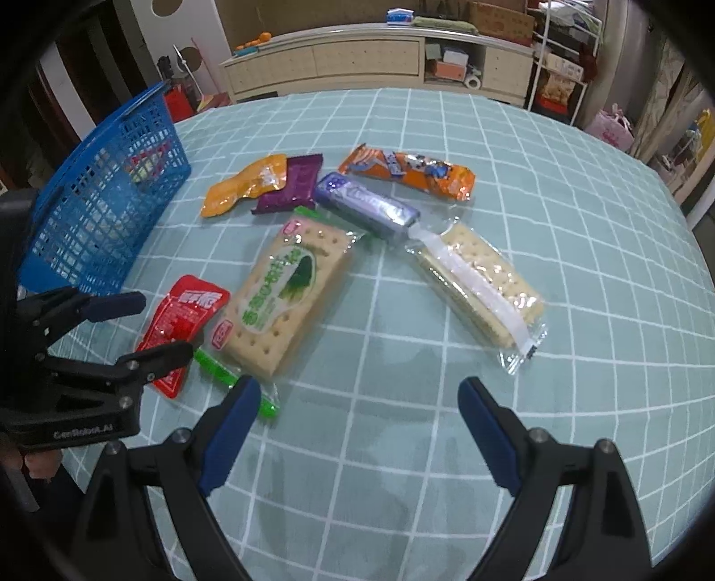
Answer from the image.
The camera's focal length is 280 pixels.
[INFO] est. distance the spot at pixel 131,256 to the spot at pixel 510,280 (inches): 13.1
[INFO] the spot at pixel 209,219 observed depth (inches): 8.5
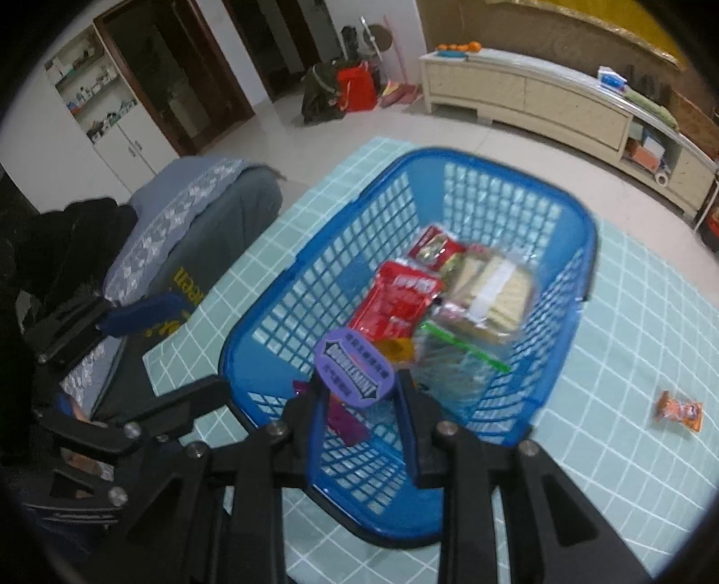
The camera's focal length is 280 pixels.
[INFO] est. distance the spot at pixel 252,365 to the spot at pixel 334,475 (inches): 3.7
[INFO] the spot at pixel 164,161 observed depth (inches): 65.7
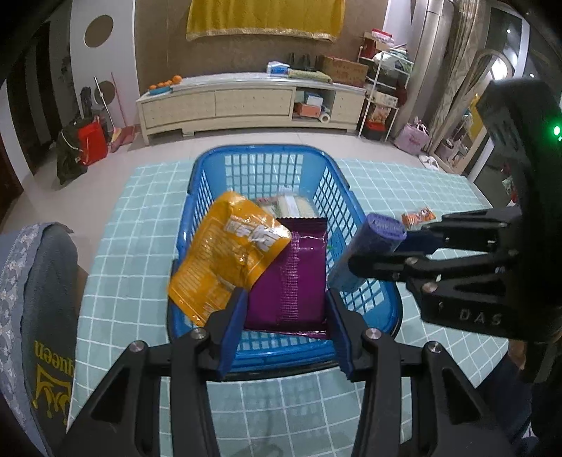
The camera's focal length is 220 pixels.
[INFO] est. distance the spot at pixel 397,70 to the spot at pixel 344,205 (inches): 69.0
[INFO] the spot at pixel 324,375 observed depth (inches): 8.7
